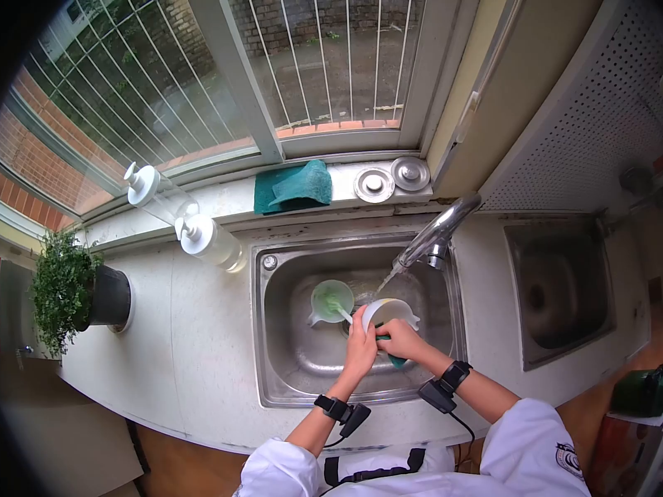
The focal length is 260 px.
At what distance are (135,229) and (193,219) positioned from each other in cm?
31.8

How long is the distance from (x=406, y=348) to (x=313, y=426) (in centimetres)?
21.7

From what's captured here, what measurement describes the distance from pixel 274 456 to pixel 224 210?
0.503 m

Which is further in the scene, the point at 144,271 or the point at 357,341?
the point at 144,271

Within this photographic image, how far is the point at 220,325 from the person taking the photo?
1.921 ft

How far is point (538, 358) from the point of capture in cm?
45.5

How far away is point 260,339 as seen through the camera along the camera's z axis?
56.7 cm

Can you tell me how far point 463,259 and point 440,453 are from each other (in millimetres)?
474

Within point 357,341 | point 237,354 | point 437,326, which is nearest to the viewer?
point 357,341

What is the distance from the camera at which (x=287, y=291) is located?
73.4cm

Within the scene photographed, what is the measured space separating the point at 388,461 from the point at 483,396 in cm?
22.9

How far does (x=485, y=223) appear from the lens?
0.582 metres

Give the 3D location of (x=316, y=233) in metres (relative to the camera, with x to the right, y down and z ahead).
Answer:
(-0.036, -0.036, 0.619)

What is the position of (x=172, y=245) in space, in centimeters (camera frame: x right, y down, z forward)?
(-48.1, -1.4, 65.8)

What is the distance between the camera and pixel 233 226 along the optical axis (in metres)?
0.622

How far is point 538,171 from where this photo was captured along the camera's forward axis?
35.2cm

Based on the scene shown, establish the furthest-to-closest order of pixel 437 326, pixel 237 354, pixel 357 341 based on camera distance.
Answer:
pixel 437 326 > pixel 237 354 > pixel 357 341

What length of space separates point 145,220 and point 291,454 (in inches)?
26.31

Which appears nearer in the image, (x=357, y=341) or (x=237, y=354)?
(x=357, y=341)

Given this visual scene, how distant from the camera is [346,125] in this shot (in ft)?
2.119

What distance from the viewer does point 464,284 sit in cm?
54.5

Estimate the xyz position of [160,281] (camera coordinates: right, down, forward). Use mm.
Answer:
(-523, 92, 645)
